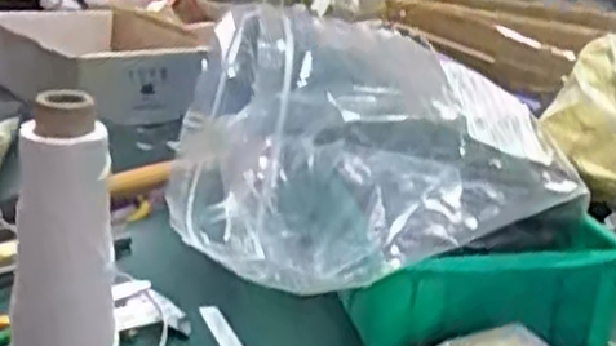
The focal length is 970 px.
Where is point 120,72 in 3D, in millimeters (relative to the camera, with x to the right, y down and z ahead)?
(-196, -105, 1007)

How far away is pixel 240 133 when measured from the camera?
2.289ft

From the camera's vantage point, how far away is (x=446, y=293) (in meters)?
0.606

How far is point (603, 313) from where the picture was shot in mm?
636

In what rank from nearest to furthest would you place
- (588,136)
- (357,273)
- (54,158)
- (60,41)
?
(54,158)
(357,273)
(588,136)
(60,41)

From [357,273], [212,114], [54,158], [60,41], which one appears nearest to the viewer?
[54,158]

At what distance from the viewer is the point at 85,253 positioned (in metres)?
0.511

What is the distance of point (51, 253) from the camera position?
0.513m

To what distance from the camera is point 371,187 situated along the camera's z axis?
0.626 m

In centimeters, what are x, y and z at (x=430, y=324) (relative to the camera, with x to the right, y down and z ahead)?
(7.7, 9.6, 62.2)

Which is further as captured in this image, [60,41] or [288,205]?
[60,41]

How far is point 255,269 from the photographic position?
58.1cm

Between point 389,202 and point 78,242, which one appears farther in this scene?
point 389,202

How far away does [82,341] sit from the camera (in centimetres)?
52.6

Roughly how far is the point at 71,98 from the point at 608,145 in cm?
51.1

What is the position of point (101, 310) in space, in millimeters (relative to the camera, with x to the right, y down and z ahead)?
(-110, 73, 522)

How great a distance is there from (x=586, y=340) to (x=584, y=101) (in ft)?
0.861

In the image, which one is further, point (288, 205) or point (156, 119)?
point (156, 119)

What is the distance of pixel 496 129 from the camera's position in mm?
631

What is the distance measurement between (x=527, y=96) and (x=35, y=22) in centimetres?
60.2

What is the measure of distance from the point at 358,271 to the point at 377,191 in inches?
2.46

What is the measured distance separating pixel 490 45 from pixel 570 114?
0.702 ft

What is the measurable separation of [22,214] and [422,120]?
0.311 m
